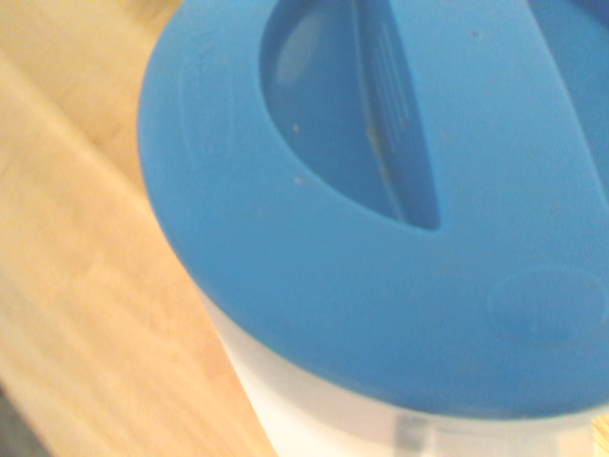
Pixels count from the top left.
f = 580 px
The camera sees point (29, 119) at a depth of 15.4 in.
